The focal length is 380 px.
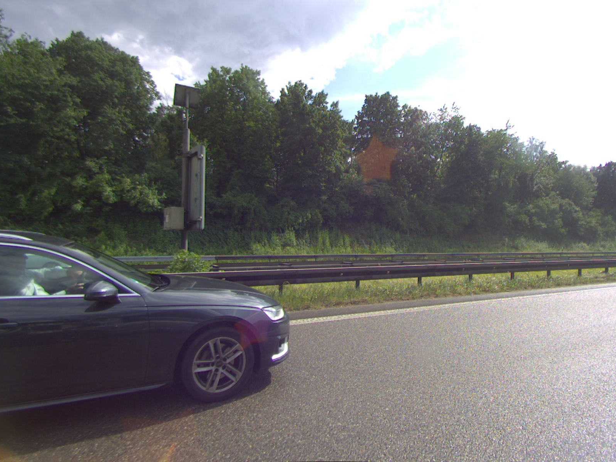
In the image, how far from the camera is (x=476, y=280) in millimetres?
10360

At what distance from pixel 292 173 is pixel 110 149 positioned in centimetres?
1683

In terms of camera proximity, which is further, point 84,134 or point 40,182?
point 84,134

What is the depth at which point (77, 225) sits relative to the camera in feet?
93.9

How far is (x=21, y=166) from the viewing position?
29965mm

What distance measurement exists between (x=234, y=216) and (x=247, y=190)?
2.80 m

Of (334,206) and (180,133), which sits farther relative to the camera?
(334,206)

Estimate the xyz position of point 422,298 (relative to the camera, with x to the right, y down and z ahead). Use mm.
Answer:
(2782, 1589, 9030)

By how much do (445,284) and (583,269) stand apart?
8.45m

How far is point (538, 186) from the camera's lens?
60.6 m

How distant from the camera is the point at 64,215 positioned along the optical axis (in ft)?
97.8

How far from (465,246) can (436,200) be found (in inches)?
342

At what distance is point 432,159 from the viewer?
45.7 meters

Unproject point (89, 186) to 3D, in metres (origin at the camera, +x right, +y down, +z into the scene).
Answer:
(-16.61, -3.27, 30.13)

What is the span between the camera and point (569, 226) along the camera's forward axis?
61.6m

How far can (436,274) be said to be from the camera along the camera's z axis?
10960mm

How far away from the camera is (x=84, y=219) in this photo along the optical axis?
29759 millimetres

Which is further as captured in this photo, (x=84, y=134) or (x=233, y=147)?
(x=233, y=147)

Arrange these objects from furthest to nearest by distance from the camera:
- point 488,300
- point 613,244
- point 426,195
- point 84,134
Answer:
point 613,244 → point 426,195 → point 84,134 → point 488,300

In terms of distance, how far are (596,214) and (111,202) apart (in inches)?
3028

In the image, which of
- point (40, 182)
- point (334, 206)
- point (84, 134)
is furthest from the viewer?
point (334, 206)

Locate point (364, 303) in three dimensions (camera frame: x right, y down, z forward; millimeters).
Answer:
(1228, 1500, 8123)

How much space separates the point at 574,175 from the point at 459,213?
3710 centimetres
